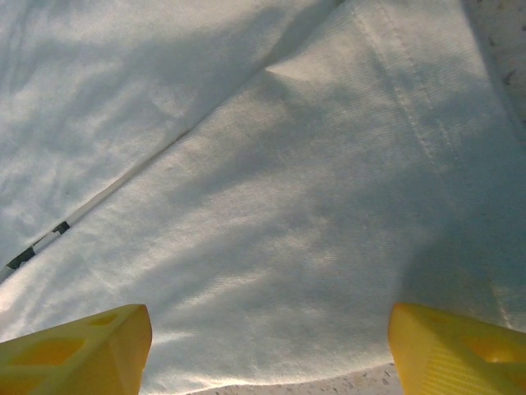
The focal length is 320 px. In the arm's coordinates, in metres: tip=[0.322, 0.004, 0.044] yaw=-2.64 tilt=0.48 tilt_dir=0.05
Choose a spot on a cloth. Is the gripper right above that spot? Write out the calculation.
Cloth: at (271, 231)
Where the gripper would land: (305, 271)
Error right in the picture ≈ -0.014 m
Error up in the picture ≈ 0.014 m
Picture right, in the arm's axes = (cos(yaw), sin(yaw)) = (cos(-2.64), sin(-2.64)) = (-0.877, -0.481)
Picture up, in the arm's axes = (-sin(yaw), cos(yaw)) = (0.481, -0.877)
Move = error right · picture right + error up · picture up = -0.014 · (-0.877, -0.481) + 0.014 · (0.481, -0.877) = (0.019, -0.006) m
New position = tip + move = (0.322, 0.004) + (0.019, -0.006) = (0.341, -0.002) m
Length of the move = √(0.019² + (-0.006)²) = 0.01992 m
Lined up (within 0.02 m)? 0.01992 < 0.02, so yes
